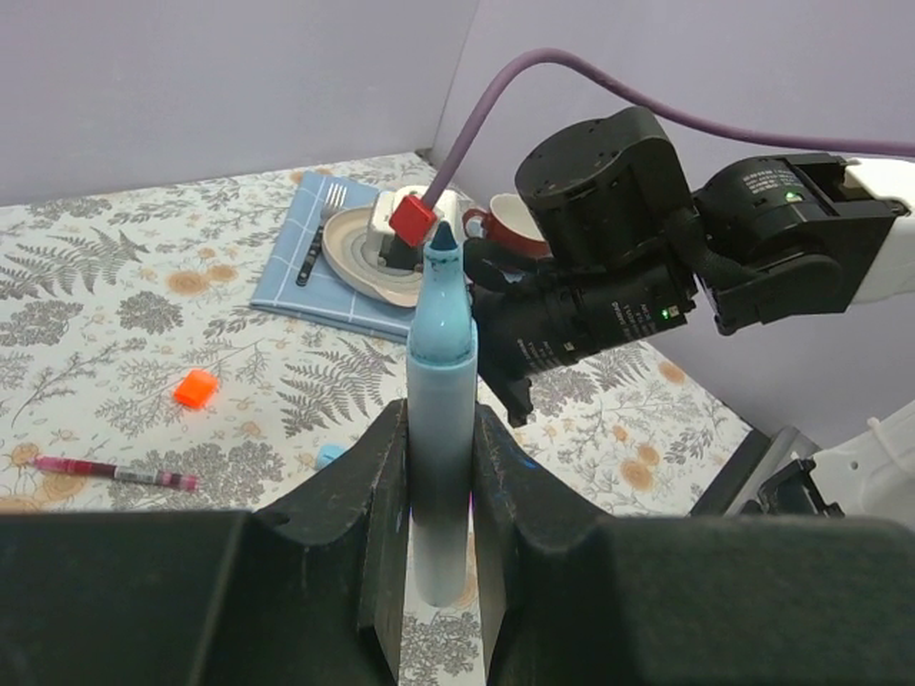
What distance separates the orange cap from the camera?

497 millimeters, roughly.

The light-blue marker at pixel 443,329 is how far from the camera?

Looks like 105 millimeters.

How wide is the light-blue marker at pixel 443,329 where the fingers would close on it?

Approximately 14 millimeters.

